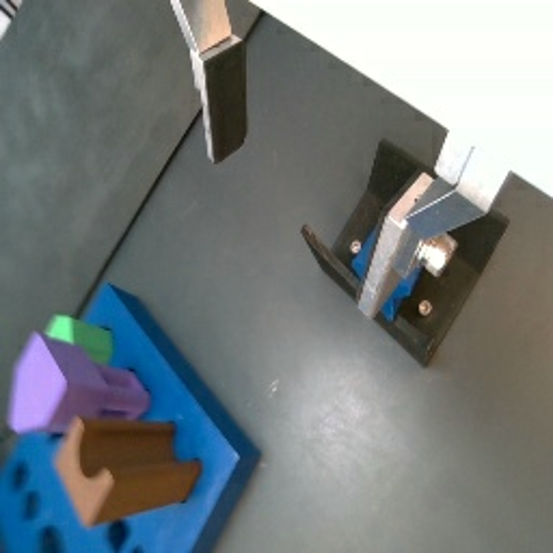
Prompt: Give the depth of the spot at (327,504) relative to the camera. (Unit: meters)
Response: 0.297 m

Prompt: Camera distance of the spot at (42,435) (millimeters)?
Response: 377 mm

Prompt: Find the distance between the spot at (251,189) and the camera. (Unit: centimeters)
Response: 40.7 cm

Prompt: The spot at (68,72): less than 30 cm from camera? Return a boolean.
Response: false

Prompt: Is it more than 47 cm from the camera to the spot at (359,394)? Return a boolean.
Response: false

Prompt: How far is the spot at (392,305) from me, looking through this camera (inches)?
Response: 9.5 in

